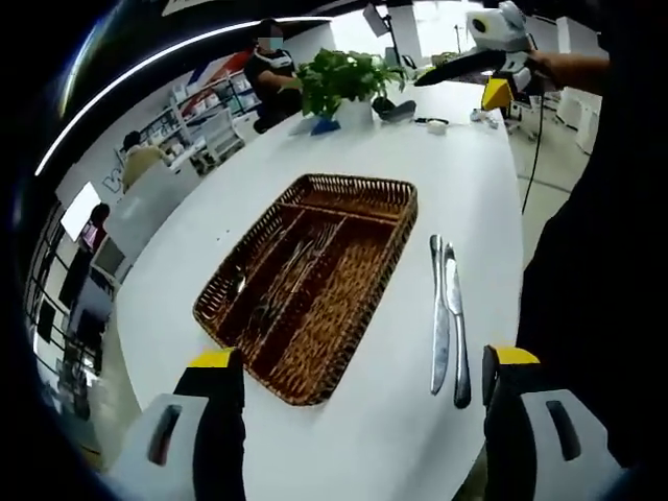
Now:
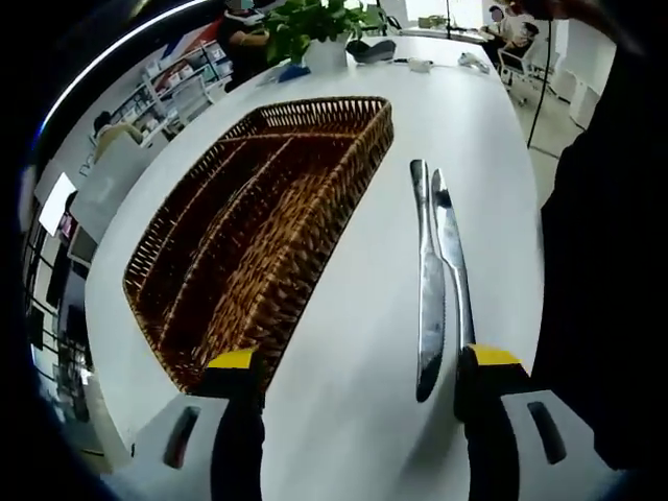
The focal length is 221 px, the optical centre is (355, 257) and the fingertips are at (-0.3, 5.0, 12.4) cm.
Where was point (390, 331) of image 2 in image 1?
[412, 359]
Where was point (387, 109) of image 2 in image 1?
[414, 194]
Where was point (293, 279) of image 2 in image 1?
[359, 322]
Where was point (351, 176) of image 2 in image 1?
[391, 254]
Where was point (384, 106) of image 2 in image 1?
[412, 193]
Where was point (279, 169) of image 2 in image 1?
[337, 241]
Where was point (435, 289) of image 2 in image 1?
[443, 328]
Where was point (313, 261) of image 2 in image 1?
[369, 310]
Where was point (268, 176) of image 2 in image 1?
[330, 247]
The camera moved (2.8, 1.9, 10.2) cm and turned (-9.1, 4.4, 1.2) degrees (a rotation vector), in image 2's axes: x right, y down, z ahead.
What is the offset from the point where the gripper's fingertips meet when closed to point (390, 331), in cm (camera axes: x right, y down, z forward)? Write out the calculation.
Same point in image 1: (412, 359)
Lens distortion: too large to triangulate
Depth ~ 14.7 cm
Right of the camera ~ 2.5 cm
Down from the camera ~ 5.2 cm
Offset = (right, down, depth) - fingertips = (2.5, 5.2, 14.7) - (-0.3, 5.0, 12.4) = (2.8, 0.2, 2.3) cm
Between the fingers? no
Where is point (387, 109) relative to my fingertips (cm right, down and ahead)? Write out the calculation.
Same point in image 1: (414, 194)
Lens distortion: too large to triangulate
Depth ~ 20.8 cm
Right of the camera ~ 3.7 cm
Down from the camera ~ -16.8 cm
Offset = (right, down, depth) - fingertips = (3.7, -16.8, 20.8) - (-0.3, 5.0, 12.4) = (4.0, -21.8, 8.4) cm
Between the fingers? no
